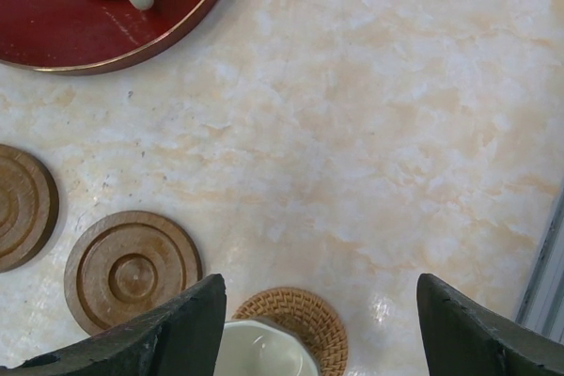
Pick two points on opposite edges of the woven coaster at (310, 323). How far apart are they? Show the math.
Actual size ≈ 9.1 cm
Edge pixels: (259, 292), (346, 365)
Size in pixels = sqrt((346 - 259)^2 + (365 - 292)^2) = 114 px
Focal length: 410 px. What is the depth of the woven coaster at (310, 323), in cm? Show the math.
Distance = focal length * actual size / size in pixels = 410 * 9.1 / 114 = 32.7 cm
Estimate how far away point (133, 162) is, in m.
0.348
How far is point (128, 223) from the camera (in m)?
0.332
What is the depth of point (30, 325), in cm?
33.1
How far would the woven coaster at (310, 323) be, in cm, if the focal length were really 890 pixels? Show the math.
Distance = focal length * actual size / size in pixels = 890 * 9.1 / 114 = 71.0 cm
